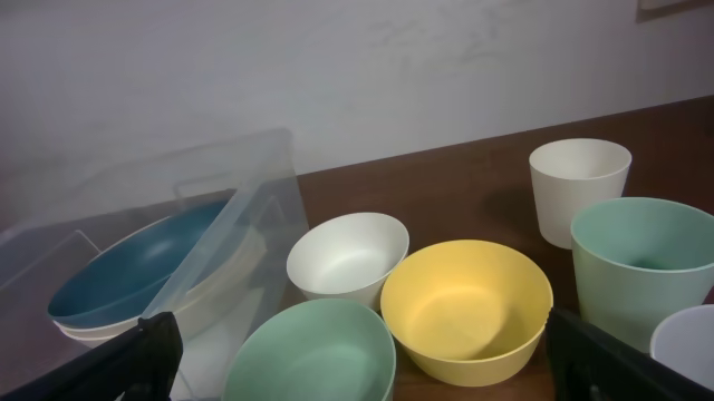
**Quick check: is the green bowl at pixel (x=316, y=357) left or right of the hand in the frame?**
Left.

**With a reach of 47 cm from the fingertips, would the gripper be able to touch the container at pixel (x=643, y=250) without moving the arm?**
Yes.

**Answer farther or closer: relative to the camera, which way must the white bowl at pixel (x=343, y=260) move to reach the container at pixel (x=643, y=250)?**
Closer.

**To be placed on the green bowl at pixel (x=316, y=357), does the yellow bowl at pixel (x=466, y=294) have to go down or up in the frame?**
Down.

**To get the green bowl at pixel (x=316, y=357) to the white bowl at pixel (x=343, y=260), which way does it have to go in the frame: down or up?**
Up.

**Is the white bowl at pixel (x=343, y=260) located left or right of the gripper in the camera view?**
Left.

